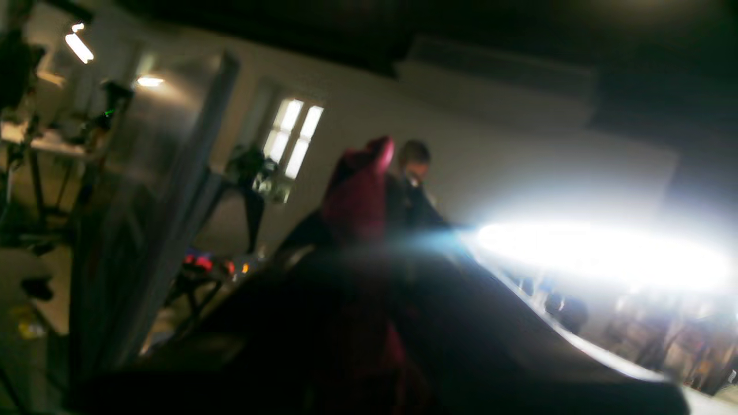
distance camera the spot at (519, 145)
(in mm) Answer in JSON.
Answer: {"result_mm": 2445}
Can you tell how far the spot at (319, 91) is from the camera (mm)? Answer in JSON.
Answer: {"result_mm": 3065}
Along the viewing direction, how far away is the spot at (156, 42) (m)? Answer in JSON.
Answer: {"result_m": 3.23}
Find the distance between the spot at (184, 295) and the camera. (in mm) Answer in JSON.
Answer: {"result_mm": 1154}
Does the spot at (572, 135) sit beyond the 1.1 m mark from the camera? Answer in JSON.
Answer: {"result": true}
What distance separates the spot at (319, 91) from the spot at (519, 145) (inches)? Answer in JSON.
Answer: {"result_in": 75}
